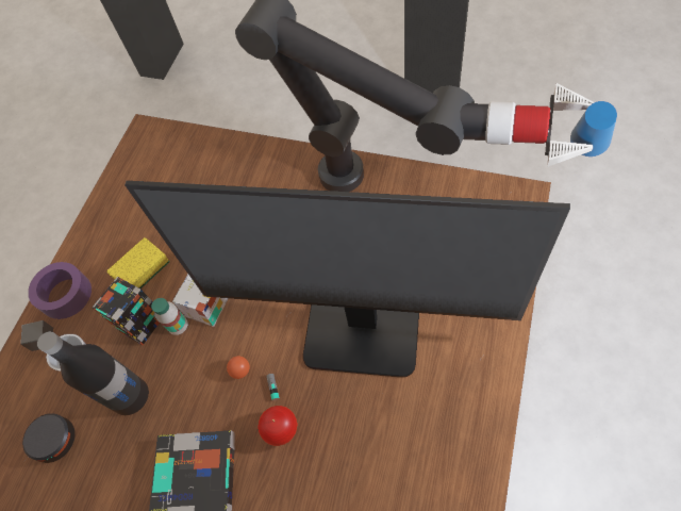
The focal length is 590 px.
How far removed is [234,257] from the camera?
0.939 metres

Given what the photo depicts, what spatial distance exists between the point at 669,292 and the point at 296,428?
1332 mm

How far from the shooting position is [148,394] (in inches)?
45.43

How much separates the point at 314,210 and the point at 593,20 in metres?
2.118

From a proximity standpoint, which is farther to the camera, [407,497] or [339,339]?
[339,339]

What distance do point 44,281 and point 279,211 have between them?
72.3 cm

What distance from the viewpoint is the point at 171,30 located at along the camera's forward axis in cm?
243.4

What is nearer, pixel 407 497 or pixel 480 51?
pixel 407 497

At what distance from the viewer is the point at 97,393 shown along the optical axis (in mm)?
1012

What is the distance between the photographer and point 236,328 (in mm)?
1204

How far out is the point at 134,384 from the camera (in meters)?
1.096

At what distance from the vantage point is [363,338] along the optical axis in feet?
3.792

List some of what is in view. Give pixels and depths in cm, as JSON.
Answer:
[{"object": "bottle", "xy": [169, 316], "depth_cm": 114.6}, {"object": "can", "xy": [48, 438], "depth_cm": 109.7}, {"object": "box", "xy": [128, 310], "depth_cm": 111.4}]

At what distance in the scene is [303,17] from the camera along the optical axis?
8.388 ft

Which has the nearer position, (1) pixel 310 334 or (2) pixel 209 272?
(2) pixel 209 272

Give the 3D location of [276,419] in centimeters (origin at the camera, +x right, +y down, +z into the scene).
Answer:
(-11.3, 29.0, 104.1)

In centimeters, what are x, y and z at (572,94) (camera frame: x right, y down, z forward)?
(37.5, -26.0, 94.5)

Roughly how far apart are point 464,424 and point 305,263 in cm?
42.9
